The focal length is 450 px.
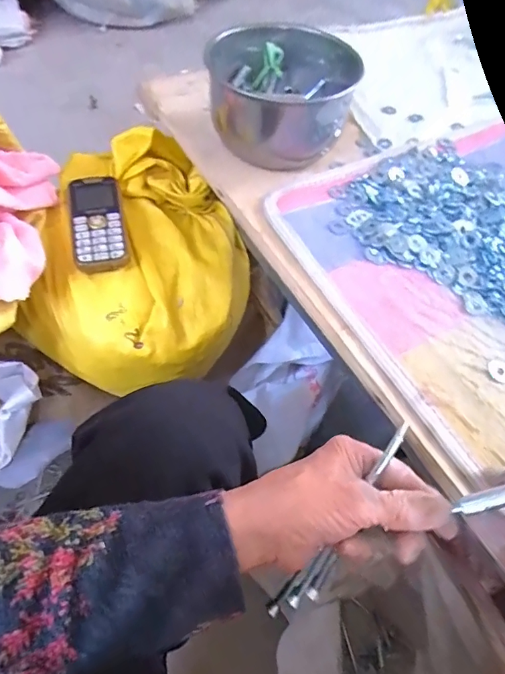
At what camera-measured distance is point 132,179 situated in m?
0.55

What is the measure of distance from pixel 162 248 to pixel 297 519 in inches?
14.47

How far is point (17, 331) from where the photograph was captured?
51.1 centimetres

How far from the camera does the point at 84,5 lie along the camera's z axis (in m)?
1.94

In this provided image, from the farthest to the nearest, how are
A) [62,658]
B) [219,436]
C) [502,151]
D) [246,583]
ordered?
[246,583]
[502,151]
[219,436]
[62,658]

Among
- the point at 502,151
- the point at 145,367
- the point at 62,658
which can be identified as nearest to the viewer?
the point at 62,658

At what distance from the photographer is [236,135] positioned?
0.51m

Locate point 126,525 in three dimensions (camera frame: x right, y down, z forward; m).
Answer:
(-0.079, 0.118, 0.280)

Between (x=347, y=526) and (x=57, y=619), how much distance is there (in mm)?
178

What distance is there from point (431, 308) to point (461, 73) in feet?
1.66

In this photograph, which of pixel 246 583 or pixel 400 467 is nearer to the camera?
pixel 400 467

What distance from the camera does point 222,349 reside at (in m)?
0.54

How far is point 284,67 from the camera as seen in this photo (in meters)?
0.56

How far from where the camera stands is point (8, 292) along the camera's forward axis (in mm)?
441

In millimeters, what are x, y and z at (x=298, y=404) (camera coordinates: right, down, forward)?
(65, 95, 630)

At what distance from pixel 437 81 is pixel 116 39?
1708mm

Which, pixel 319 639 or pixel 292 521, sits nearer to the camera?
pixel 292 521

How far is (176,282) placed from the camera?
0.51 metres

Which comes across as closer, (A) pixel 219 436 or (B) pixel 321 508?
(B) pixel 321 508

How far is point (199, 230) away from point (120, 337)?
0.18m

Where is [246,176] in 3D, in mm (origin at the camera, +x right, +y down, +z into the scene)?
(-7, -183, 509)

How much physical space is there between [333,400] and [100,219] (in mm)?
370

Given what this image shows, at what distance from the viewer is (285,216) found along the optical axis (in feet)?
1.52
